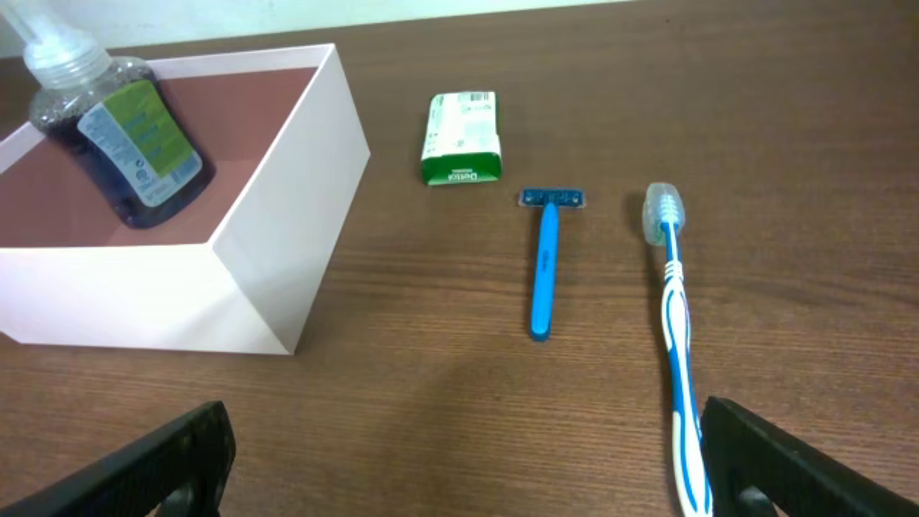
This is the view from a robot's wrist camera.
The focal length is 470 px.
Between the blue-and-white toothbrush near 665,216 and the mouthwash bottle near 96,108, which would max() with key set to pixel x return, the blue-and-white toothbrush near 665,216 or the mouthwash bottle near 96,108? the blue-and-white toothbrush
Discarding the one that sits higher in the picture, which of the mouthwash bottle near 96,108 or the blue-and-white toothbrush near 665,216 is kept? the blue-and-white toothbrush
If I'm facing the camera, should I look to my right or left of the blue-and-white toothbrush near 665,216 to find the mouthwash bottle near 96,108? right
